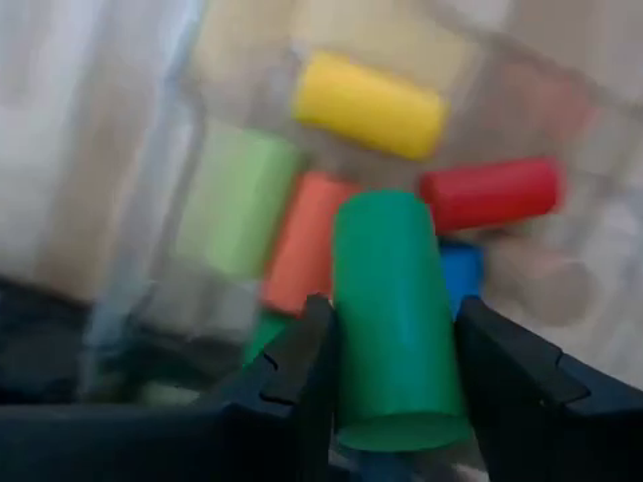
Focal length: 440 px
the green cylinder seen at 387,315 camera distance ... 9.6 centimeters
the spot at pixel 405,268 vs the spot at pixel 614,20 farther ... the spot at pixel 614,20
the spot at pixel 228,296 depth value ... 22.1 centimeters
